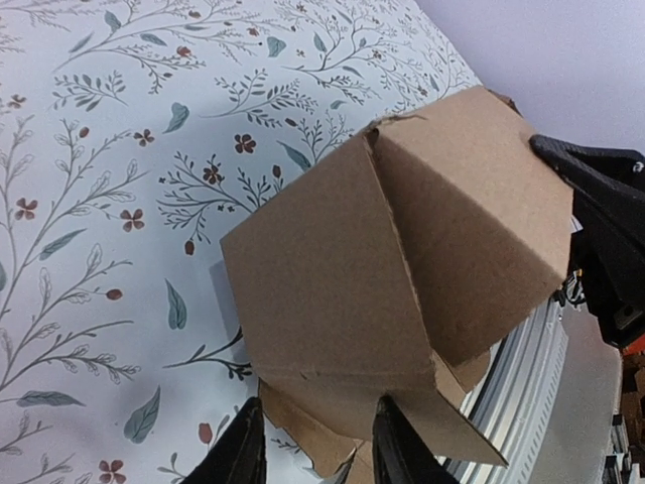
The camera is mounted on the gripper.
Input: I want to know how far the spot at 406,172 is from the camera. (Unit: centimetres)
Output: Looks like 8.0 cm.
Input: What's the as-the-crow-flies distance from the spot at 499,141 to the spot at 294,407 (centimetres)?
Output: Close to 16.6 cm.
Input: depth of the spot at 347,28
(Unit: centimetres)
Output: I'd say 35.7 cm.
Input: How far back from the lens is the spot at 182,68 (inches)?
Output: Around 8.6 in.
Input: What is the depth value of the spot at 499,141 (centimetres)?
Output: Depth: 10.2 cm.
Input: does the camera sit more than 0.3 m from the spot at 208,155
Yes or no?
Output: no
